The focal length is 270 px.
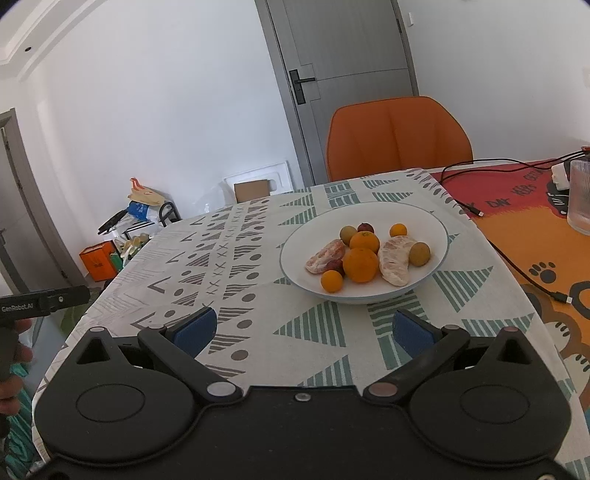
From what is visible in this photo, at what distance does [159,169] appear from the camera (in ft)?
5.911

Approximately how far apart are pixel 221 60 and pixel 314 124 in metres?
0.761

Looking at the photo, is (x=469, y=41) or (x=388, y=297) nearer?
(x=388, y=297)

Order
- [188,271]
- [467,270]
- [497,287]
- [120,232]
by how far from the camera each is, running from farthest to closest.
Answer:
[120,232] > [188,271] > [467,270] > [497,287]

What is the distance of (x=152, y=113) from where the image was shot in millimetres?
1586

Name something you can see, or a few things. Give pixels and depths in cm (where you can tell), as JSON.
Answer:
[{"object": "ribbed glass", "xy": [581, 196]}, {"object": "white bowl", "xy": [424, 225], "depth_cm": 33.4}, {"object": "orange chair", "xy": [398, 137], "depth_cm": 80.7}, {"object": "patterned tablecloth", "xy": [258, 266], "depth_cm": 40.5}]

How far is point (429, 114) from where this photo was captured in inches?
29.58

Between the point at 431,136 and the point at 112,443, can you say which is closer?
the point at 112,443

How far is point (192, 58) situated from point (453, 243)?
1883 mm

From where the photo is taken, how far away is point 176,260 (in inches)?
19.04

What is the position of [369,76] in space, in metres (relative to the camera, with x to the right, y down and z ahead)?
(0.415, -1.054, 1.464)

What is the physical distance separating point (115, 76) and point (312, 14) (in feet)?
4.842

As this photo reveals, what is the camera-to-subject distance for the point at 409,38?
4.217 feet

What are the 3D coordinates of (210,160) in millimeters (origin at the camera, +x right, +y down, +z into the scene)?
(-651, -581, 1781)

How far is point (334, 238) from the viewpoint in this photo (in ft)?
1.293

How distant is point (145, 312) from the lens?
0.367 meters

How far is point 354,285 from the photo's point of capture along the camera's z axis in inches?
12.14

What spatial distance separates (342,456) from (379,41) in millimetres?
1907
